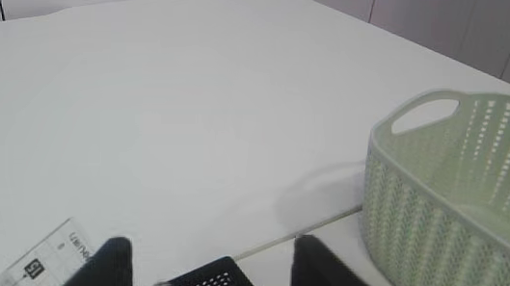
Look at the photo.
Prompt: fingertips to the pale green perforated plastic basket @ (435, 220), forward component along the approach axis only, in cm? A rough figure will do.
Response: 12 cm.

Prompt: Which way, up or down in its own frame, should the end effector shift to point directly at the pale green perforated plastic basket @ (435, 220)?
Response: Down.

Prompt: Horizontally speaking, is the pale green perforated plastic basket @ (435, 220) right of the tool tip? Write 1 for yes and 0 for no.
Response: 1

